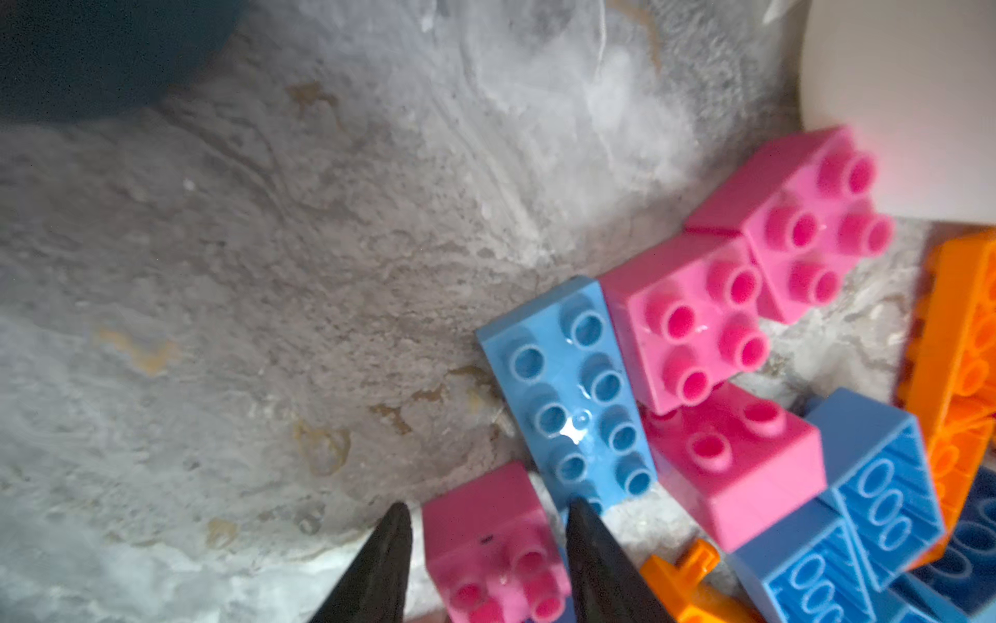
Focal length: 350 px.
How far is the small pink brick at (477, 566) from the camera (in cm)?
8.4
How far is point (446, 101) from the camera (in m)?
0.075
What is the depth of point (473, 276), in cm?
8.7
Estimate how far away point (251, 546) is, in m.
0.092
